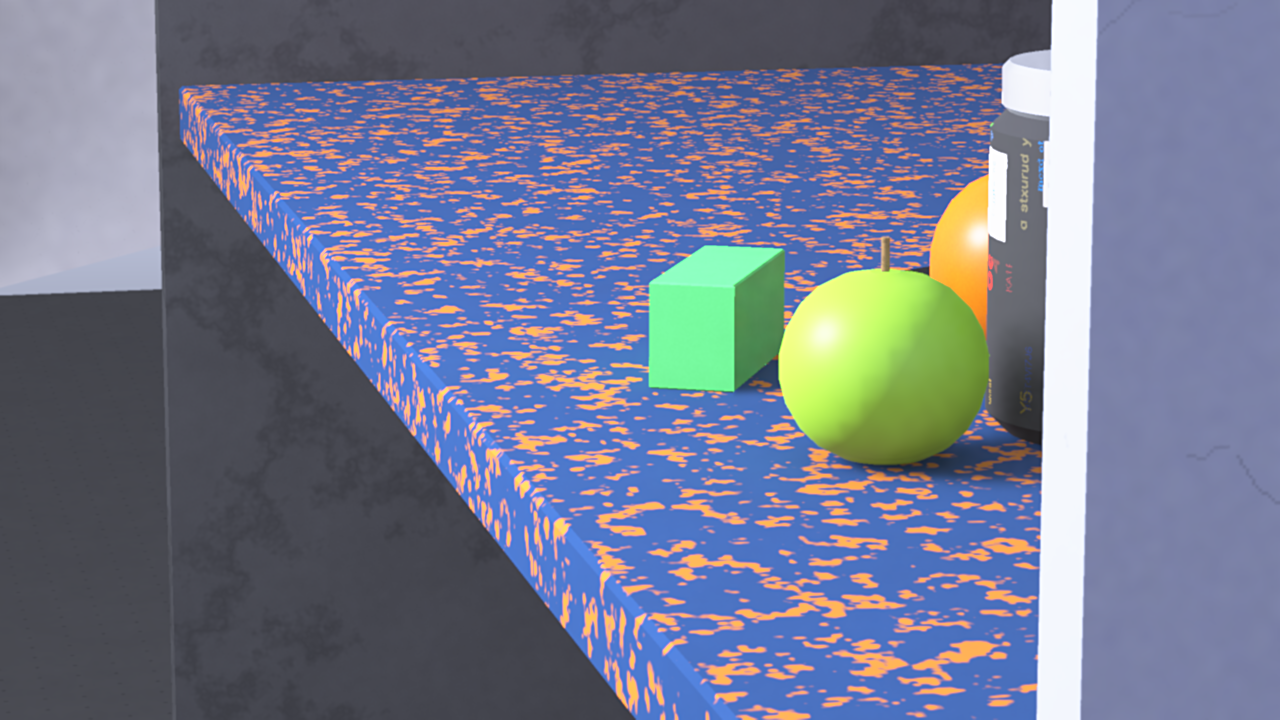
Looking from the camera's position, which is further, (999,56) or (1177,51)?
(999,56)

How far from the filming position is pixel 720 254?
1246 millimetres

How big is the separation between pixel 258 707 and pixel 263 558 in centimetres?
8.5

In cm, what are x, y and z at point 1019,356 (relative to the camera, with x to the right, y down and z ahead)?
(11.4, -0.1, 111.3)

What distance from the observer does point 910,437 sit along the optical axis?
107.1 cm

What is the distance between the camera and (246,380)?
201.8 centimetres

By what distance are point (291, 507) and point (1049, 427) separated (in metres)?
1.477

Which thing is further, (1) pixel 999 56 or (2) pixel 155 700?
(2) pixel 155 700

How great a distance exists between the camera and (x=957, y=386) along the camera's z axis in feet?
3.511

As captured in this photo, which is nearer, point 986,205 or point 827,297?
point 827,297

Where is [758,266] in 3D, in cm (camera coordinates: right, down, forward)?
(3.9, -3.1, 122.2)

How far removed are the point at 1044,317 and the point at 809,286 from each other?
0.288m

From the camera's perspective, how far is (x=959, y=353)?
1070 mm

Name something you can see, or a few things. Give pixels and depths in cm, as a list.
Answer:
- block (716, 318): 119.1 cm

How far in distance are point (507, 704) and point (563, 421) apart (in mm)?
952

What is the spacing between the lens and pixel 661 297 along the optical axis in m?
1.194

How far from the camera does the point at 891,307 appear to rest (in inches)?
42.04

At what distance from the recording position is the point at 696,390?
119.8 centimetres
